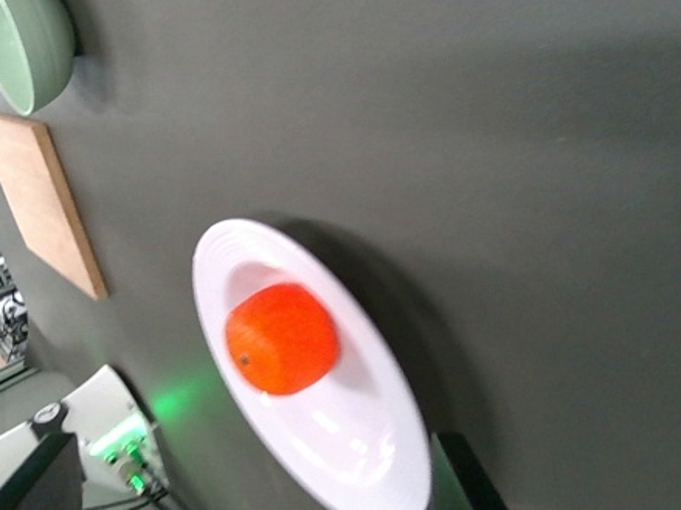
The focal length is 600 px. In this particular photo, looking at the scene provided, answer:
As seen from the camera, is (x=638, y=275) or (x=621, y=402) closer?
(x=638, y=275)

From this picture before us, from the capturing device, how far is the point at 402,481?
1.113ft

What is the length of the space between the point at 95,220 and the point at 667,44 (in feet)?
1.99

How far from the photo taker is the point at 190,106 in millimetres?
399

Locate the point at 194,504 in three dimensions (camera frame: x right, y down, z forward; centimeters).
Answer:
(-21.5, 36.8, 87.4)

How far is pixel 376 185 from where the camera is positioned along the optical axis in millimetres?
298

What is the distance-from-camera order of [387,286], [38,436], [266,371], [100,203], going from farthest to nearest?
[38,436]
[100,203]
[266,371]
[387,286]

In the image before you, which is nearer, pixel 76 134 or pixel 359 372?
pixel 359 372

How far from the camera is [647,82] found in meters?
0.19

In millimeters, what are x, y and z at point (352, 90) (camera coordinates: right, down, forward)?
(6, -77, 282)

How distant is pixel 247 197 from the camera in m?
0.39

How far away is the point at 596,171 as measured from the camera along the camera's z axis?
215mm

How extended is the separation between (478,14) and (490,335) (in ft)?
0.46

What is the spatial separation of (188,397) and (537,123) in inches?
22.28

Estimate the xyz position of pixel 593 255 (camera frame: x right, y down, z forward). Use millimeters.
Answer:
(93, 0, 230)

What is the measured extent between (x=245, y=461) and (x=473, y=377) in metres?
0.39

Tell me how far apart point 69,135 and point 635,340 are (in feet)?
1.86

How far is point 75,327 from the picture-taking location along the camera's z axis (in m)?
1.01

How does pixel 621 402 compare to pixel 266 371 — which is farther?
pixel 266 371

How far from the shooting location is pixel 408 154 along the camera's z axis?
274 mm

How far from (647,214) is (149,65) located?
1.108ft

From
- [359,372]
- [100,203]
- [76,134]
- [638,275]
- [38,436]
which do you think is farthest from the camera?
[38,436]

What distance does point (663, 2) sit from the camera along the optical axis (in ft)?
0.59
